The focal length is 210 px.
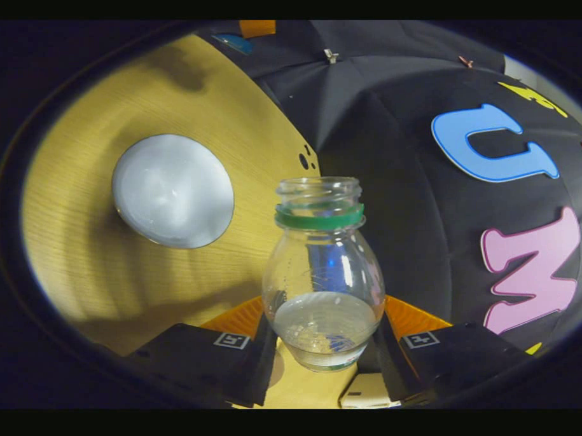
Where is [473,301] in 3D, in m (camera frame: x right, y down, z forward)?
(0.398, 0.203, 0.292)

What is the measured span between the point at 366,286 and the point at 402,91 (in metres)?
0.758

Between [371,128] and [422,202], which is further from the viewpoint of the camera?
[371,128]

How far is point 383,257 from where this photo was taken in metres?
0.512

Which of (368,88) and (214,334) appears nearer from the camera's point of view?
(214,334)

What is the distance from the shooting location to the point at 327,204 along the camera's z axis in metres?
0.082

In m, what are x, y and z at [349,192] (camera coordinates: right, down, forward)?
(0.024, -0.012, 0.083)

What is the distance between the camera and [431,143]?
49.0 centimetres

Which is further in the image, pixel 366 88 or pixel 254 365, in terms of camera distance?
pixel 366 88

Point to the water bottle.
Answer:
(323,272)

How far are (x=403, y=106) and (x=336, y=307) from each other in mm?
732

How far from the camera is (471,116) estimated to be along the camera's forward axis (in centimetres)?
38.8

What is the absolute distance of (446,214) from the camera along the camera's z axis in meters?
0.419

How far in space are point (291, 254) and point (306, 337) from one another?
0.049 m

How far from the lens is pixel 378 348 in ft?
0.281

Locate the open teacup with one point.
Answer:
[173,191]

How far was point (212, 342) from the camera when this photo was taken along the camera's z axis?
71 mm

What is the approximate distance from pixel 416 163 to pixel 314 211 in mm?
597

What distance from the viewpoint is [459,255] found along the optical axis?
0.361 m
